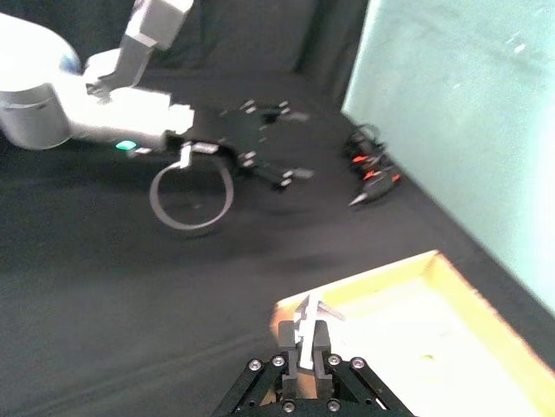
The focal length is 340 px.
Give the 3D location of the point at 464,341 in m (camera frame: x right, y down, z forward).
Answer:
(0.195, 0.137, 0.351)

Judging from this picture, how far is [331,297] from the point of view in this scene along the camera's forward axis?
0.33 m

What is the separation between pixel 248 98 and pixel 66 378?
0.55 m

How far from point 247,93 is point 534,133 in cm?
55.0

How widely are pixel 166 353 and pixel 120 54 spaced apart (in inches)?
9.44

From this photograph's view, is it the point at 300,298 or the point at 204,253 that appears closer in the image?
the point at 300,298

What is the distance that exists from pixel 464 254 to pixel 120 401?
1.388 feet

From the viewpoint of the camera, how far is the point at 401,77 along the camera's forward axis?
0.90 m

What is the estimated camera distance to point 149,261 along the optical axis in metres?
0.35

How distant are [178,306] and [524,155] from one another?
27.15 inches

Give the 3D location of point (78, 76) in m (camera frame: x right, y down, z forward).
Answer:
(-0.175, -0.117, 0.299)

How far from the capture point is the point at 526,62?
0.63 meters

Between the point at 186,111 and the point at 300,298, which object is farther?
the point at 186,111

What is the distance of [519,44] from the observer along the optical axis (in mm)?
636

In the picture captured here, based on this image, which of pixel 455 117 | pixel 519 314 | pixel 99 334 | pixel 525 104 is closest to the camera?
pixel 99 334

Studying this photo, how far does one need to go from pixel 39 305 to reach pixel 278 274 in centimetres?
22.1

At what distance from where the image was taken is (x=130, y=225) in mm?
377

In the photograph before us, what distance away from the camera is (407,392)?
299 mm

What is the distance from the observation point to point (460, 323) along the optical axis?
1.198ft

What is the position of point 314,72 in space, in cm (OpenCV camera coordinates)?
(10.7, -38.9, 97.0)

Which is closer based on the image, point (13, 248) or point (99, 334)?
point (99, 334)

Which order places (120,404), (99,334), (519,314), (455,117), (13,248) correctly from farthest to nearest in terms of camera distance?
(455,117) > (519,314) > (13,248) > (99,334) > (120,404)

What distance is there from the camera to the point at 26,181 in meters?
0.40
